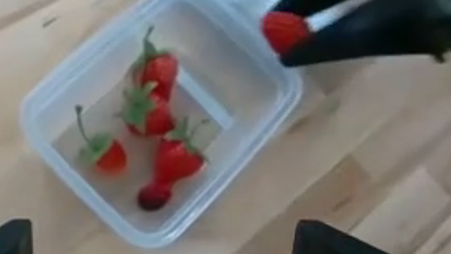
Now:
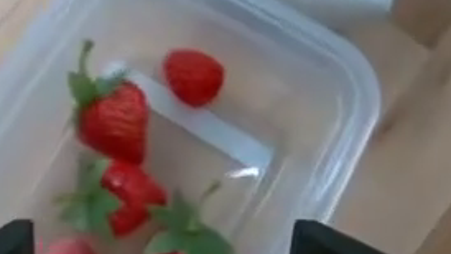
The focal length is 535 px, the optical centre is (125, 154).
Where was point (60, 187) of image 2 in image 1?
[112, 103]
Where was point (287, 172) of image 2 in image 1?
[241, 133]
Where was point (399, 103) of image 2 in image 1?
[306, 116]
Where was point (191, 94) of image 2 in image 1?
[197, 76]
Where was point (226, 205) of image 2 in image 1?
[206, 137]
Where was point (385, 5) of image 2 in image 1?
hidden
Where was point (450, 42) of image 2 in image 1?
[338, 93]
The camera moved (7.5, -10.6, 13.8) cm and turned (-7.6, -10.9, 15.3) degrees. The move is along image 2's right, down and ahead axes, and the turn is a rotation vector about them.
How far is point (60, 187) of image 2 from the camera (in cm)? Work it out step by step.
Match in image 1: (112, 103)
Lens distortion: small
With the camera's turn undone = (112, 103) rotated by (7.6, 10.9, -15.3) degrees = (191, 21)
Parallax in y = 21 - 187 = -166 px
Pixels from centre = 21 - 154 = -133 px
Depth = (focal length * move down - pixels from centre * move ahead) / parallax = (535 * (-10.6) - (-133) * 13.8) / (-166) = (-5671 - (-1835.4)) / (-166) = -3835.6 / (-166) = 23.1 cm
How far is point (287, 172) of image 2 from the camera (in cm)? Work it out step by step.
Match in image 1: (241, 133)
Lens distortion: small
With the camera's turn undone = (241, 133) rotated by (7.6, 10.9, -15.3) degrees = (335, 11)
Parallax in y = 11 - 172 = -161 px
Pixels from centre = 11 - 154 = -143 px
Depth = (focal length * move down - pixels from centre * move ahead) / parallax = (535 * (-10.6) - (-143) * 13.8) / (-161) = (-5671 - (-1973.4)) / (-161) = -3697.6 / (-161) = 23.0 cm
